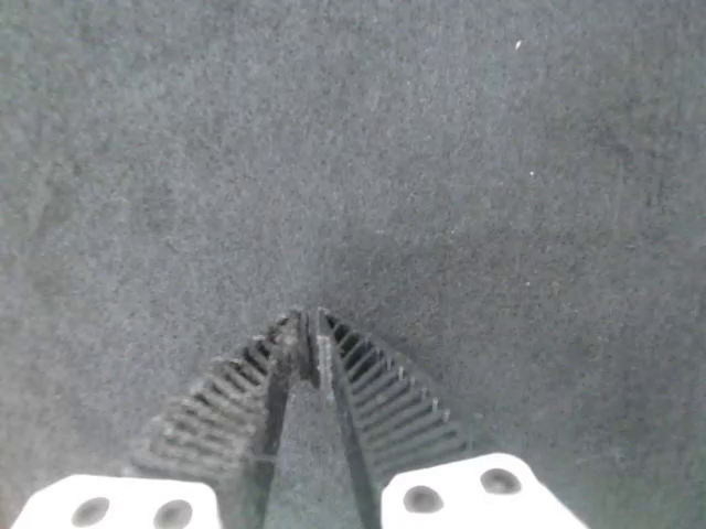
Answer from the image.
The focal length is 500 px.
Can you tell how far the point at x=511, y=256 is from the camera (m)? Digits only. 0.129
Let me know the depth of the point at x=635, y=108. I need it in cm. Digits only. 12.6
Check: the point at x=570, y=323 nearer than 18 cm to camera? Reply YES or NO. YES
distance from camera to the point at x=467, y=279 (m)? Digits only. 0.129
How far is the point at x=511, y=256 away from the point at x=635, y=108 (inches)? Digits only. 1.9
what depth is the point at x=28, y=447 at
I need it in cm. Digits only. 13.1
